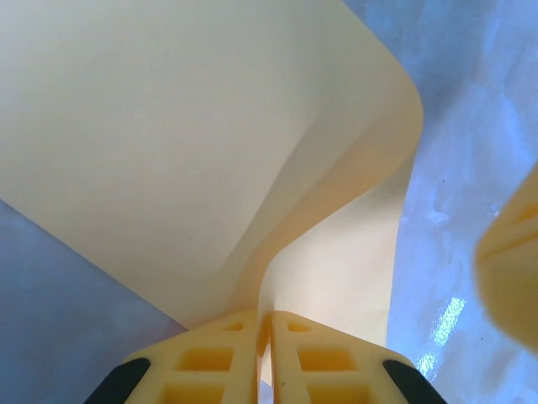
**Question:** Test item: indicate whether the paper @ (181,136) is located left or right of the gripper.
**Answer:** left

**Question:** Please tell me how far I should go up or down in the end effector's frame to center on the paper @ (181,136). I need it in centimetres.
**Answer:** up by 5 cm

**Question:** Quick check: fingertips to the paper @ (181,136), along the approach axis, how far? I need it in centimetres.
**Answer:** 1 cm

